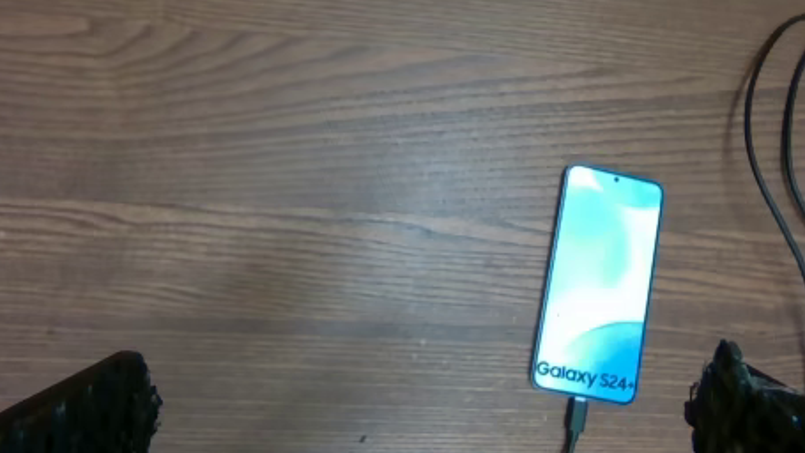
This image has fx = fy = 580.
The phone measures 7.6 cm across.
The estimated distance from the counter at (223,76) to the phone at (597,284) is 29.4 cm.
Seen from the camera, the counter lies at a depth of 39.1 cm.
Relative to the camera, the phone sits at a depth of 40.2 cm.
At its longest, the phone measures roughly 15.6 cm.
